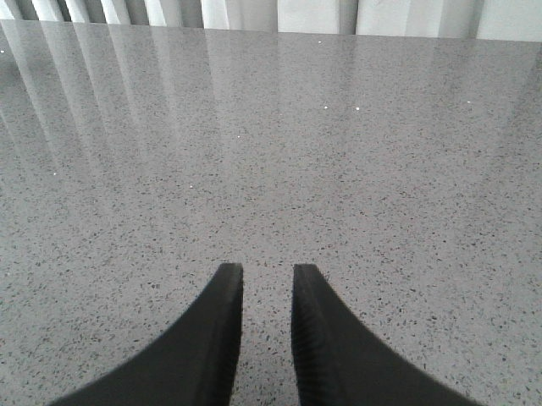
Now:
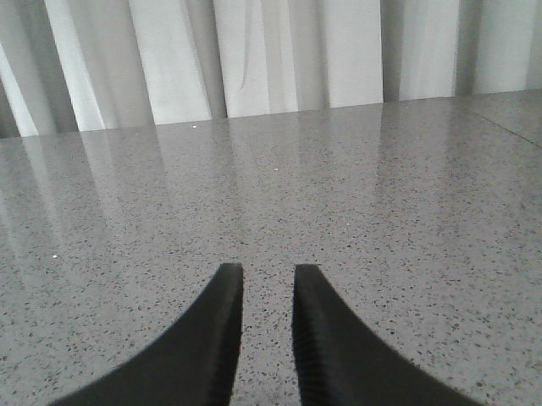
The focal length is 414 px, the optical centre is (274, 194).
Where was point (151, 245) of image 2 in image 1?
[274, 193]
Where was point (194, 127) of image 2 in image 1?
[318, 41]
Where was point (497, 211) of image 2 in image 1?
out of view
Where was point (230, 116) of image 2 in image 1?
[359, 33]
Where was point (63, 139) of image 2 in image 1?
[189, 38]
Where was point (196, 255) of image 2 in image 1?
[316, 214]
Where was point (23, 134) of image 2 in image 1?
[152, 23]
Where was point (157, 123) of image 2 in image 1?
[280, 30]
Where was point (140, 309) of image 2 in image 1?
[265, 263]
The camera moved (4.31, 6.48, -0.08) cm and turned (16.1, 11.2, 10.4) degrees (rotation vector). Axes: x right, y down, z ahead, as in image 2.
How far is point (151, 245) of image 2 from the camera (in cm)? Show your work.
In image 1: (274, 193)
Lens distortion: small
Without the rotation = (274, 193) rotated by (-16.1, -11.2, -10.4) degrees = (201, 321)
Shift in y = 321 - 245 = 76 px
Pixels from centre = 321 - 194 = 127 px
Depth = (focal length * move down - pixels from centre * move ahead) / shift = (414 * 6.48 - 127 * (-0.08)) / 76 = (2682.72 - (-10.16)) / 76 = 2692.88 / 76 = 35.4 cm
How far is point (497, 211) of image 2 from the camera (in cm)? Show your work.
In image 1: out of view, so can't triangulate
Depth by eye: about 35.7 cm
